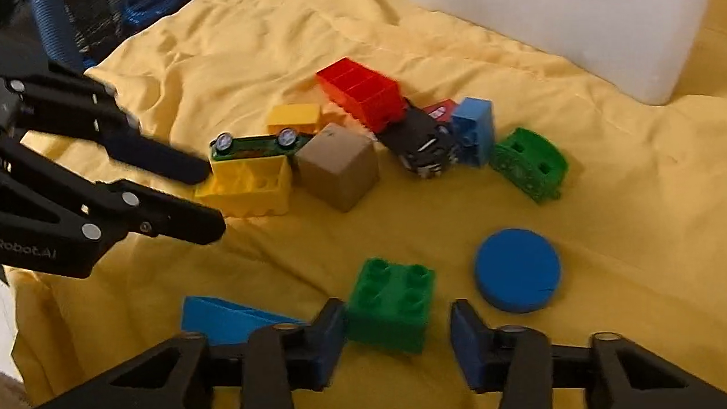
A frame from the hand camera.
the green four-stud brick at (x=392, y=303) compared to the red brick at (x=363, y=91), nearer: The green four-stud brick.
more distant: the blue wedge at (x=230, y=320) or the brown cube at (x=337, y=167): The brown cube.
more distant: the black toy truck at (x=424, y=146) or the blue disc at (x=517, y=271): The black toy truck.
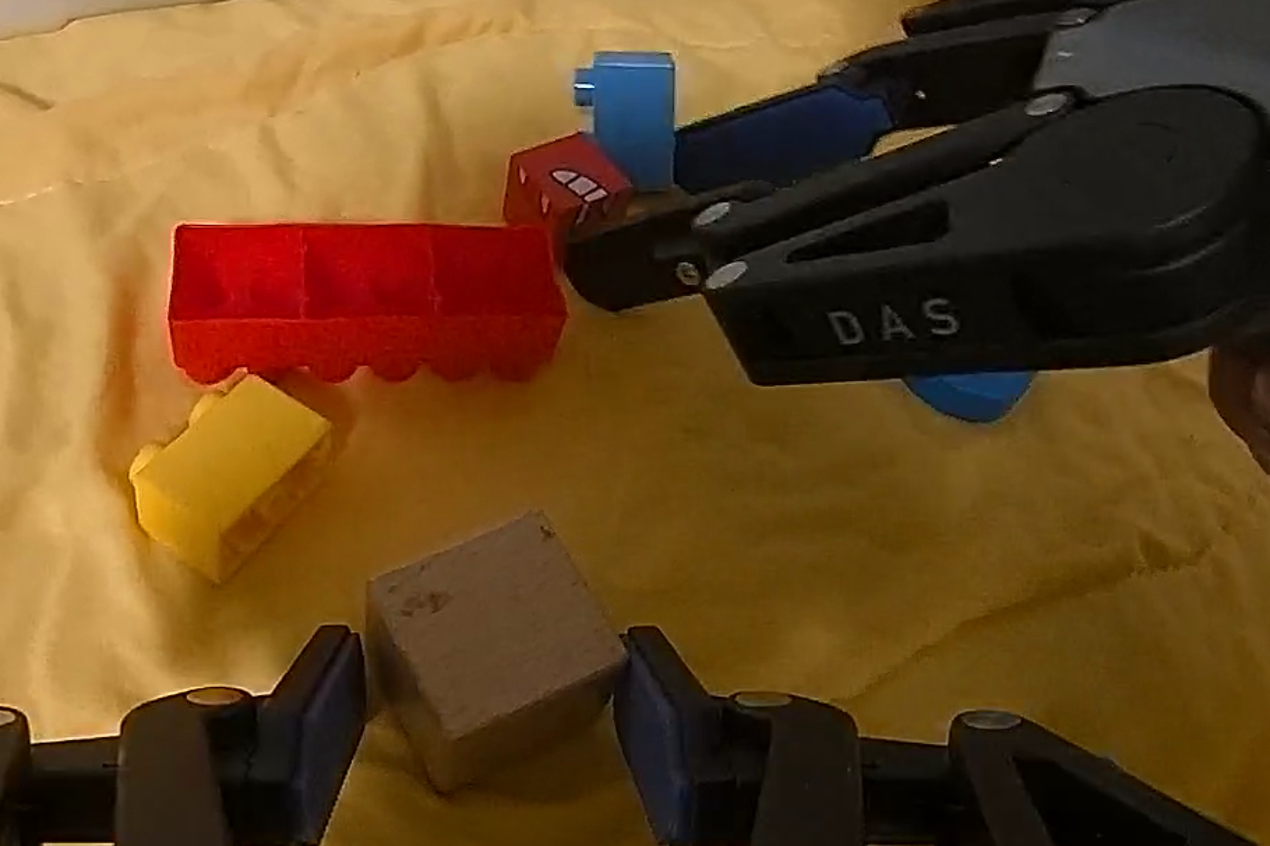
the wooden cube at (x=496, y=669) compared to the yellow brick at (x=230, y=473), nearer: The wooden cube.
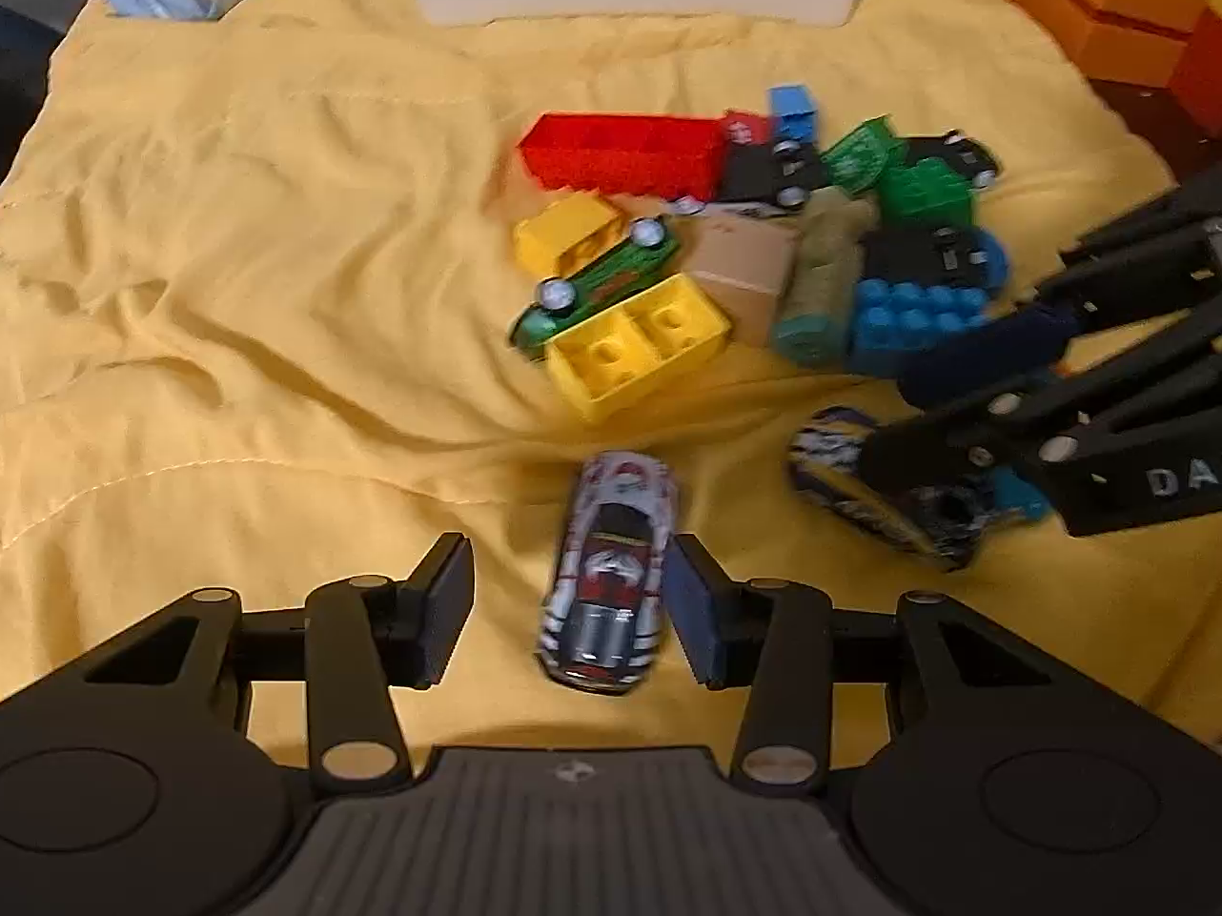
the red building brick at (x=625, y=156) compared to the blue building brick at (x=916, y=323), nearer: The blue building brick.
